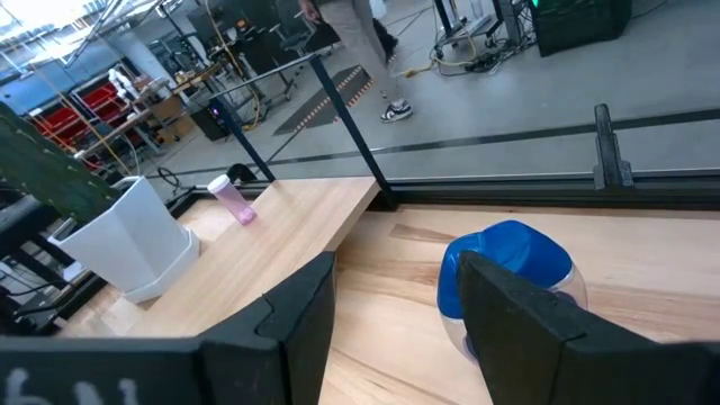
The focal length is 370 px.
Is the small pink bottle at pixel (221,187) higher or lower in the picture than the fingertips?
The small pink bottle at pixel (221,187) is higher in the picture.
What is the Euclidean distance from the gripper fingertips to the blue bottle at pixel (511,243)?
The gap is 86 millimetres.
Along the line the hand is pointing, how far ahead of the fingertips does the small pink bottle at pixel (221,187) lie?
About 306 millimetres along the axis.
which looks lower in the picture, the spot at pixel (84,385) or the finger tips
In the picture, the spot at pixel (84,385) appears lower than the finger tips.
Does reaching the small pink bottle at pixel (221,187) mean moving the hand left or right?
Should be left.
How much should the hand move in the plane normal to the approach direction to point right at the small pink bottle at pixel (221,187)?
Move 177 millimetres left and 73 millimetres down.
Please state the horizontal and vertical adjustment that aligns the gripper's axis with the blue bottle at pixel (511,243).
Move 58 millimetres right and 22 millimetres down.
